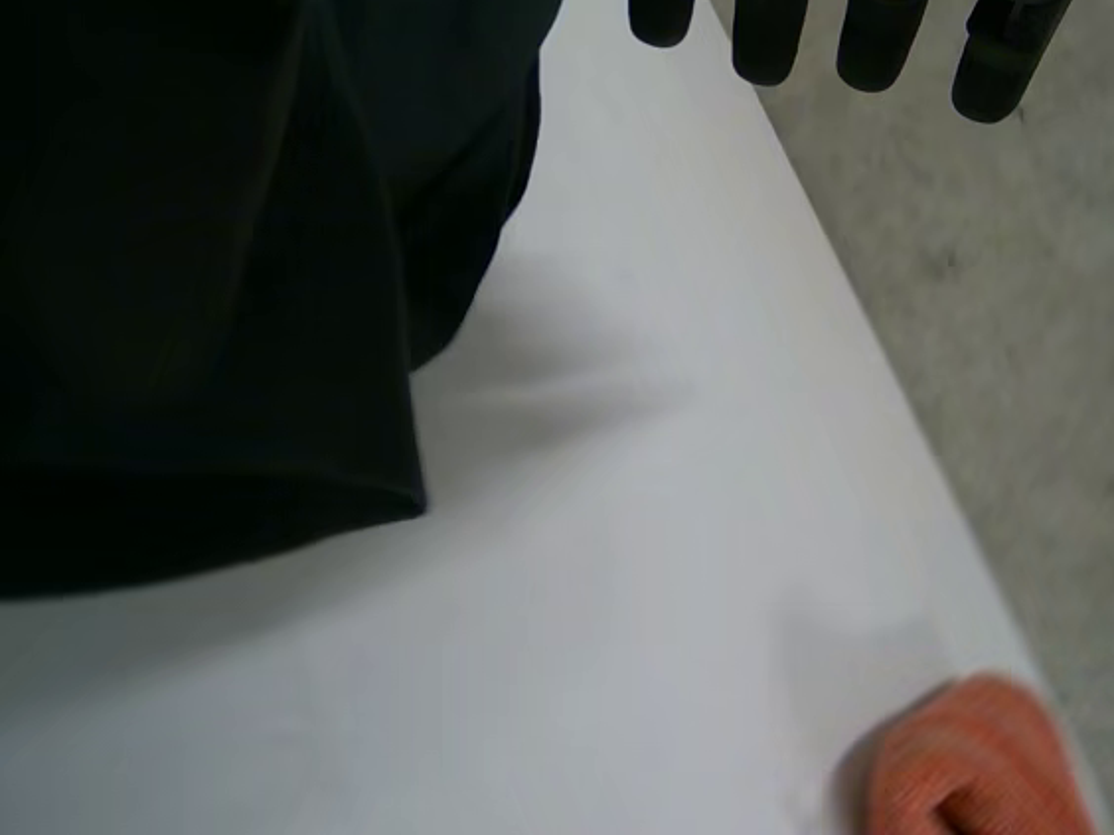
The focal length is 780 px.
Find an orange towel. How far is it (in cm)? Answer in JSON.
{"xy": [976, 764], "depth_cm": 27.7}
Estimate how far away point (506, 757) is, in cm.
19.9
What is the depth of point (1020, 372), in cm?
60.0
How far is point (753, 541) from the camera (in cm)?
34.0
